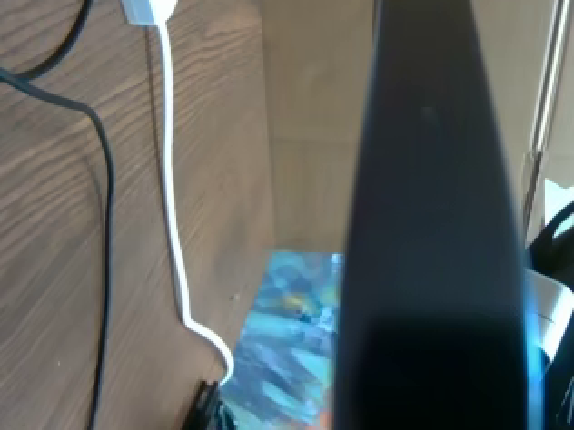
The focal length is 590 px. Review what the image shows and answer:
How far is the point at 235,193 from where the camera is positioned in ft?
2.628

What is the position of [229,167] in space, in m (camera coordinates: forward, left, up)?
(0.768, 0.068, 0.059)

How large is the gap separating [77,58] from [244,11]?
421 mm

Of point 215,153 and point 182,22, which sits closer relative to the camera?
point 182,22

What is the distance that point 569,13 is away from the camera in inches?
31.50

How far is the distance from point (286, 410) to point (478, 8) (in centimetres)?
88.7

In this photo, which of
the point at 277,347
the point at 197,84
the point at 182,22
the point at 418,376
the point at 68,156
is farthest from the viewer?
the point at 277,347

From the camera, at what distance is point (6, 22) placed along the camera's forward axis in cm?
35.3

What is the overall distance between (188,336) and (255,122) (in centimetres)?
36.1

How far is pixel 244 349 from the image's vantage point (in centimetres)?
119.4

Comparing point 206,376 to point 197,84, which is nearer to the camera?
point 197,84

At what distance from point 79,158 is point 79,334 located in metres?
0.123

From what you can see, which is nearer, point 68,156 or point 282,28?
point 68,156

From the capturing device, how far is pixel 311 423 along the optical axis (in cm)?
127.8

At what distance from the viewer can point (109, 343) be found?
484 millimetres

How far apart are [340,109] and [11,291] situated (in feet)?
2.150

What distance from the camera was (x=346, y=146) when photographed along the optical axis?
3.163 feet

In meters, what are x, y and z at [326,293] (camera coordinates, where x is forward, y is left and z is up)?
(1.126, -0.077, -0.149)

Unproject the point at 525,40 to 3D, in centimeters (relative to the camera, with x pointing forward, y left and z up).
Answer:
(83.0, -35.0, 25.7)

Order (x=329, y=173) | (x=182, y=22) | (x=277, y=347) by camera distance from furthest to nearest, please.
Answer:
(x=277, y=347) > (x=329, y=173) > (x=182, y=22)

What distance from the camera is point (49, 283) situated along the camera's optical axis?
15.84 inches

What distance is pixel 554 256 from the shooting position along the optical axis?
9.87 inches

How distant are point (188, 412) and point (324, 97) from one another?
0.511 metres
